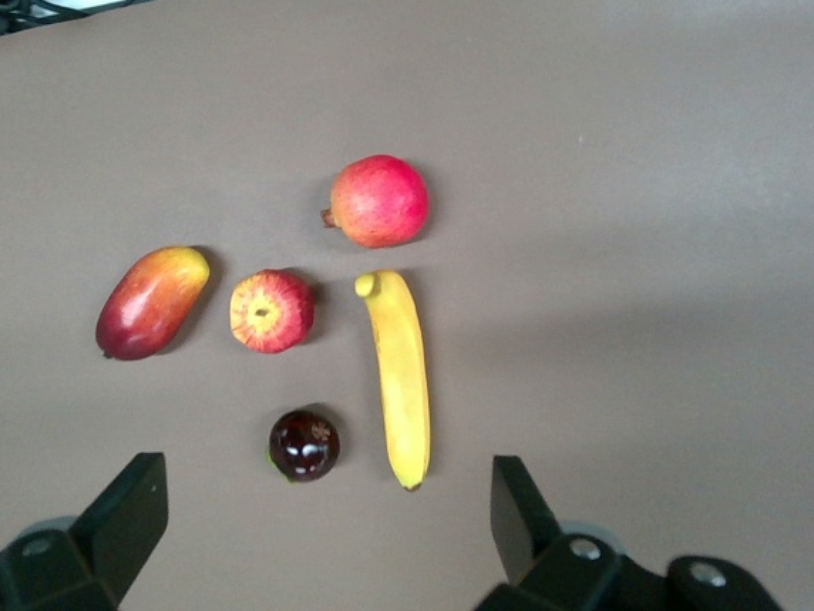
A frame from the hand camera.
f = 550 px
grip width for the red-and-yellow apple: 0.067 metres
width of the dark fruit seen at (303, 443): 0.059 metres
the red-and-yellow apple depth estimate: 0.437 metres
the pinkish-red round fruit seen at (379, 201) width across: 0.077 metres
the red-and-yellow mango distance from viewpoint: 0.460 metres
